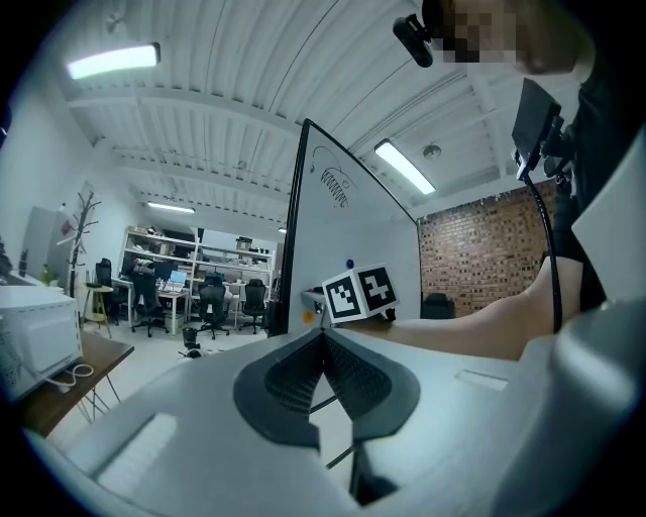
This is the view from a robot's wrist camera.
how far is it the spot at [240, 145] to the spot at [315, 318]
[metres] A rough figure will do.
About 2.4 metres
From the spot at [451, 230], how far is the spot at [355, 323]? [metres] A rough figure will do.
About 2.8 metres
i need the depth for the spot at [240, 145]
[metres] A rough figure will do.
About 1.7 metres
What is the distance between the camera and the spot at [282, 174]? [metres] A rough figure will do.
About 2.4 metres
Find the distance between the spot at [315, 318] and the camera. [metres] A rough figure will do.
About 0.4 metres
